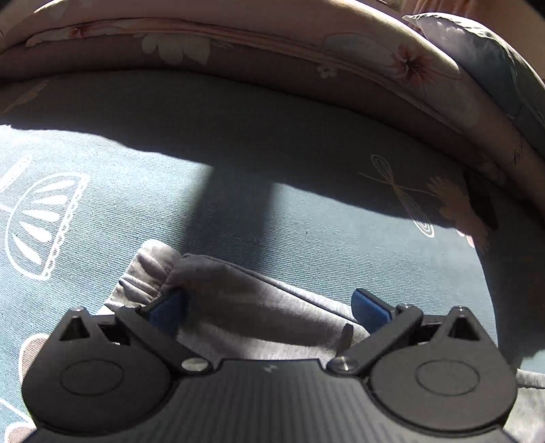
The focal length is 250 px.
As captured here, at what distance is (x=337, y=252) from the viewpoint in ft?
0.634

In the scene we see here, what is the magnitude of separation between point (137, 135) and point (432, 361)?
28.0 centimetres

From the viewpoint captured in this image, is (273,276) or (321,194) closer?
(273,276)

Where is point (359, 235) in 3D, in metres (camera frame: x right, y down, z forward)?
(0.078, 0.004, 0.210)

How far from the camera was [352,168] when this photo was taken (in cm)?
27.4

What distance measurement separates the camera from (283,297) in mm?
137

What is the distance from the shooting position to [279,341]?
0.131 m

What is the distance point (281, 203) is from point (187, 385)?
0.171m

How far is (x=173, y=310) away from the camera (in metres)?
0.114

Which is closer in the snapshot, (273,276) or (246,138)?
(273,276)

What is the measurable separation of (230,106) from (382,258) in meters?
0.252

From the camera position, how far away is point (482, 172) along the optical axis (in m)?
0.437

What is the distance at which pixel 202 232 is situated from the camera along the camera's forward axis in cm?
17.4

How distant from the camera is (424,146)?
40.8 centimetres

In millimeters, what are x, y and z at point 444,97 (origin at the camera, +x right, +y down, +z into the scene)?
(306, -233, 320)

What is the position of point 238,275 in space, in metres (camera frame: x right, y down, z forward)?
(-0.017, 0.025, 0.139)

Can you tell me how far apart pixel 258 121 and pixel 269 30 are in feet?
0.606

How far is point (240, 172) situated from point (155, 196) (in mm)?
78

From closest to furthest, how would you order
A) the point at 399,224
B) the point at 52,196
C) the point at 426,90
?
the point at 52,196 → the point at 399,224 → the point at 426,90

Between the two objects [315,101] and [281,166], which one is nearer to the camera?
[281,166]

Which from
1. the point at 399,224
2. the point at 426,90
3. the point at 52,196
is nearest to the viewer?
the point at 52,196

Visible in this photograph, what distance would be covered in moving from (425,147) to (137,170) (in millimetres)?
483

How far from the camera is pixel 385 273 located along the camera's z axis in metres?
0.193
